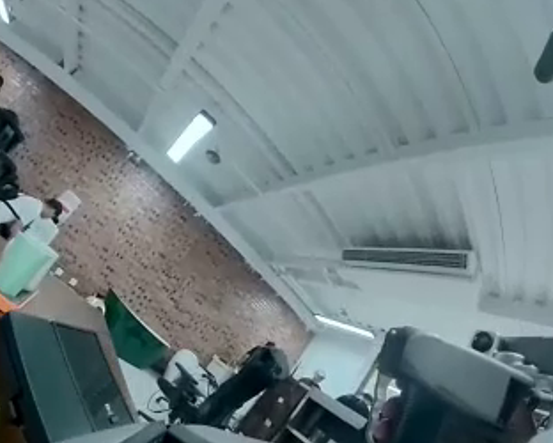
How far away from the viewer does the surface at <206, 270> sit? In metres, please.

3.95

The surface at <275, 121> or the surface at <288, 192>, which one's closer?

surface at <275, 121>

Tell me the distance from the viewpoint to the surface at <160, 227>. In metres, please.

3.56

